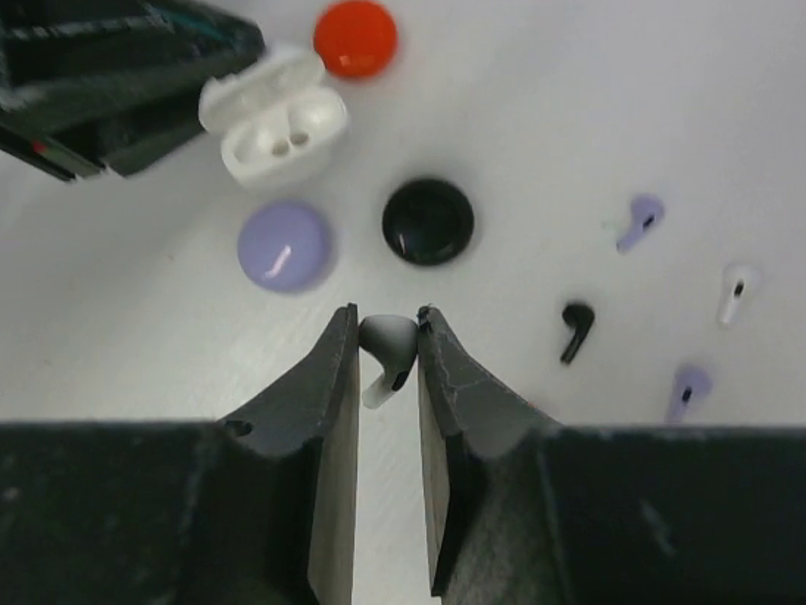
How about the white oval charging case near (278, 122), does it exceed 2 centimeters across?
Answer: yep
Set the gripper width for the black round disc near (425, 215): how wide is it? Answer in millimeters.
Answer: About 47 millimeters across.
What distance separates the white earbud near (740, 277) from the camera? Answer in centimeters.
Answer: The camera is 29.4 centimeters from the white earbud near (740, 277).
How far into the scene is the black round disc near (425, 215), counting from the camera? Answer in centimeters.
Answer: Approximately 29.8 centimeters.
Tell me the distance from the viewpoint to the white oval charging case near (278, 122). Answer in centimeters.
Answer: Depth: 20.0 centimeters.
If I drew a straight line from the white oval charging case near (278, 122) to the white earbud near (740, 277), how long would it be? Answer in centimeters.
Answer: I get 24.5 centimeters.
